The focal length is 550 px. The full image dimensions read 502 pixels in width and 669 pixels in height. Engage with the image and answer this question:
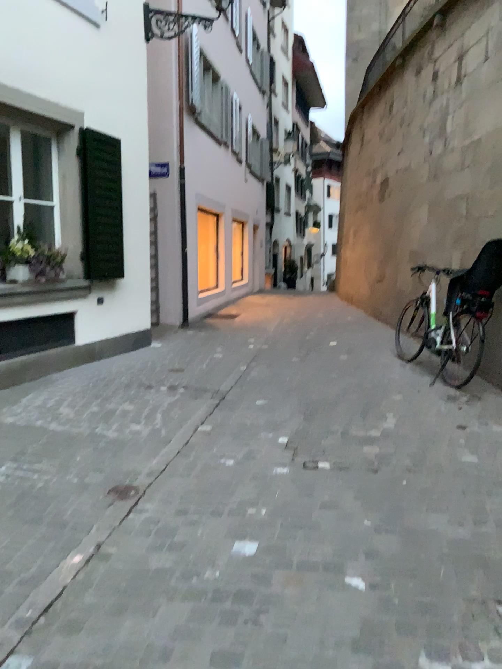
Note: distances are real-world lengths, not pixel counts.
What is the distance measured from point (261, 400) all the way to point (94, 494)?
2121 millimetres

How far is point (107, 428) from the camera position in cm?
402

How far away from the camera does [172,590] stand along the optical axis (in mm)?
2148

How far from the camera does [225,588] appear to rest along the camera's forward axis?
7.07ft

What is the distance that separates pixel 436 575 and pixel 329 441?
5.31 feet

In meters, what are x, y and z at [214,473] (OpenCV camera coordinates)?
(-0.21, 0.87, 3.30)

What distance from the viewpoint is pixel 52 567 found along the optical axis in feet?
7.61

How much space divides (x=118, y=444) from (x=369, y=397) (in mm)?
2267

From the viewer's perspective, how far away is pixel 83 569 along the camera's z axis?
7.57 ft

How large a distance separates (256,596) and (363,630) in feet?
1.37

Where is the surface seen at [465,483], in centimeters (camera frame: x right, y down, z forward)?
(120, 87, 308)

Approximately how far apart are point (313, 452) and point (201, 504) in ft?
3.26

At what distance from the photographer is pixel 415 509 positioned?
2.78 metres

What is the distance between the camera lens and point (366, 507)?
9.26 ft

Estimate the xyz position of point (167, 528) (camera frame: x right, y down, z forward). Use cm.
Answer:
(-39, 96, 265)

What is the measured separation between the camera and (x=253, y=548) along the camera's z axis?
244 centimetres

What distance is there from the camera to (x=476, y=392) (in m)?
4.88
